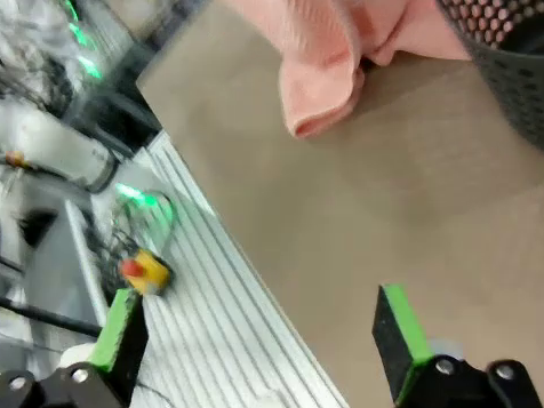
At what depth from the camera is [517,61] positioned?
0.862 feet

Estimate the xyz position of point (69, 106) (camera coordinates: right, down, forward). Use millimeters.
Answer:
(-1083, -516, 1984)

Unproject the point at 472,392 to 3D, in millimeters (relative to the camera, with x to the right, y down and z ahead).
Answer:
(51, 48, 89)

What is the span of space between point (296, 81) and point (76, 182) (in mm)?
640

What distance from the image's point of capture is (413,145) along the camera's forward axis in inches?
20.37

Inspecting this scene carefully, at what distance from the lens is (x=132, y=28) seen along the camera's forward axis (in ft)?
5.84

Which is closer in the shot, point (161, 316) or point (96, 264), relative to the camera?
point (161, 316)

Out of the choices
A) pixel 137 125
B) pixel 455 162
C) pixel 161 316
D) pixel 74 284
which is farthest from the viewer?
pixel 137 125

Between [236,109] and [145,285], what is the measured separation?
0.42 metres

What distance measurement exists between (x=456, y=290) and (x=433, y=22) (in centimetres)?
40.5

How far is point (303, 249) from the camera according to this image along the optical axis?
55.7cm

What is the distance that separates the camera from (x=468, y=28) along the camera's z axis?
386 mm

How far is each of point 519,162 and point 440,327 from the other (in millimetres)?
208

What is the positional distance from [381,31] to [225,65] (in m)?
0.39

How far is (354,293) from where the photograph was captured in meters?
0.49

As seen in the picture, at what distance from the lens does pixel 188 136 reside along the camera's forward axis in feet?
2.72

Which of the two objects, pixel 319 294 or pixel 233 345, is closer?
pixel 319 294

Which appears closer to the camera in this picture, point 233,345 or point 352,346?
point 352,346

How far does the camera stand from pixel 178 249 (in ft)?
3.05

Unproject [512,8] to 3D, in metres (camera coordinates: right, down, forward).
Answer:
(0.299, -0.233, 0.405)

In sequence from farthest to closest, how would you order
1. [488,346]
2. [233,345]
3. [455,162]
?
[233,345] > [455,162] > [488,346]

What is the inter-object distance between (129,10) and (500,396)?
222.2cm

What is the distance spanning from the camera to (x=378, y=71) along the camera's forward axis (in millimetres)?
599
